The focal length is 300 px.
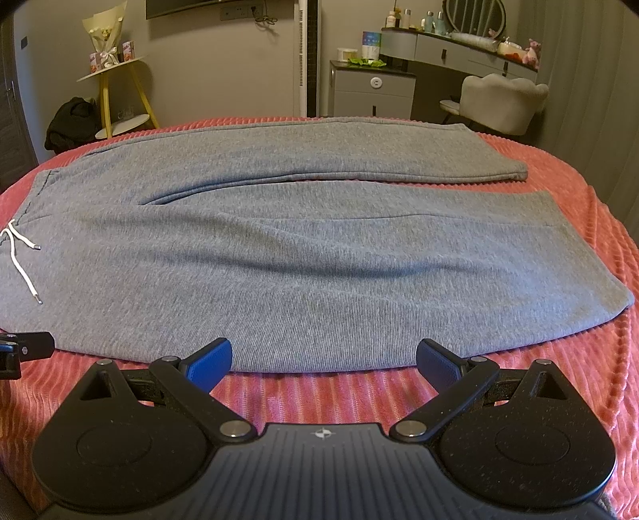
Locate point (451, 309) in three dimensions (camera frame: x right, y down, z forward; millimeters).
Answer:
(96, 28, 208)

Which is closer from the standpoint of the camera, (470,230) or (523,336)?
(523,336)

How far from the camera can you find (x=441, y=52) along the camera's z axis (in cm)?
111.2

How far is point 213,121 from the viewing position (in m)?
0.57

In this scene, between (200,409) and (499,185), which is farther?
(499,185)

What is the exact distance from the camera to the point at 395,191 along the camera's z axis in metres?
0.31

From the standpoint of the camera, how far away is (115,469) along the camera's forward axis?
0.04 meters

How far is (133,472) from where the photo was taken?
0.04 metres

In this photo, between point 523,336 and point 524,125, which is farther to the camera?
point 524,125

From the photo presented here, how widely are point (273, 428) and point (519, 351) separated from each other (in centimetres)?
22.1

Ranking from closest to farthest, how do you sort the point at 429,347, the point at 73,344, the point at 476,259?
1. the point at 429,347
2. the point at 73,344
3. the point at 476,259

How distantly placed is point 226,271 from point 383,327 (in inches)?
4.86

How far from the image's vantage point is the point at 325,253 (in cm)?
22.5

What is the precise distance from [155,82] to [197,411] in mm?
2209

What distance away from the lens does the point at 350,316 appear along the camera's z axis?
0.653 ft

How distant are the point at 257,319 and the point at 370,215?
0.485 ft

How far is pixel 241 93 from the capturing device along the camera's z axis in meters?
1.63

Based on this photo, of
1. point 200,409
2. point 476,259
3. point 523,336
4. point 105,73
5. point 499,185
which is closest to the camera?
point 200,409

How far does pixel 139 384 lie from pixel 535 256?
351mm

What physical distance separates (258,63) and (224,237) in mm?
1836

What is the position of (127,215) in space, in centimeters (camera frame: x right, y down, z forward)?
(-19.7, -5.7, 24.8)

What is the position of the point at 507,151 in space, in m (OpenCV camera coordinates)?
(0.404, -0.263, 0.520)

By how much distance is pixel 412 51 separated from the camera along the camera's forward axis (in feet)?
3.73
